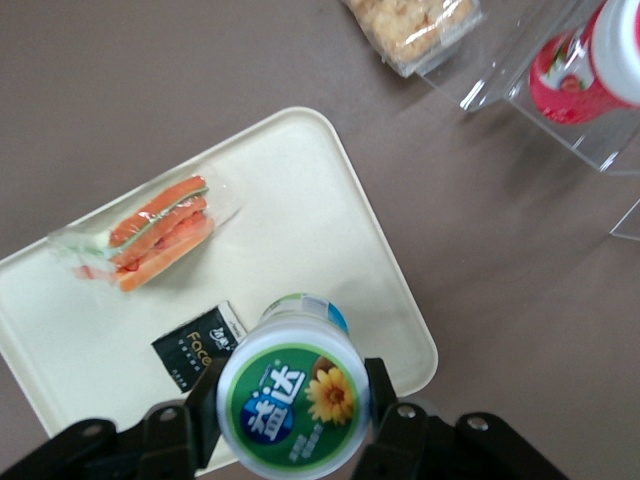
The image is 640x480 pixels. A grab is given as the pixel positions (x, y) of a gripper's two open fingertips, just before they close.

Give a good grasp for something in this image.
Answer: [[80, 212], [116, 294]]

